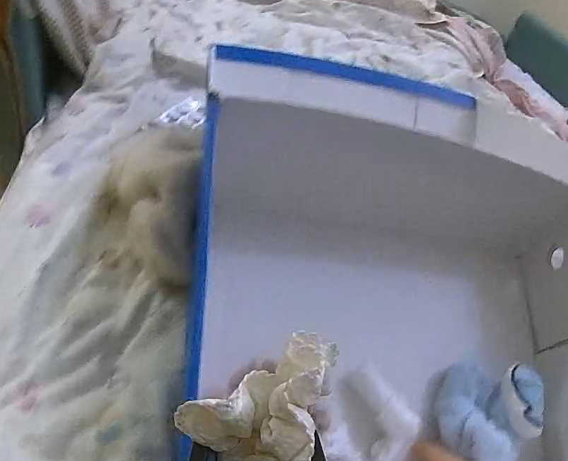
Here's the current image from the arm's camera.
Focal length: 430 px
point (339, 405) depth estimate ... 11.7 in.
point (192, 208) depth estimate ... 13.1 in.
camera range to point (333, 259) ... 14.3 in.
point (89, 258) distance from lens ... 13.6 in.
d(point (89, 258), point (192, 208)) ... 4.1 in.
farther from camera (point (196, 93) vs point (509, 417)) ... Point (196, 93).
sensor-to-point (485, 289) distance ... 15.2 in.
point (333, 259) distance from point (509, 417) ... 7.6 in.
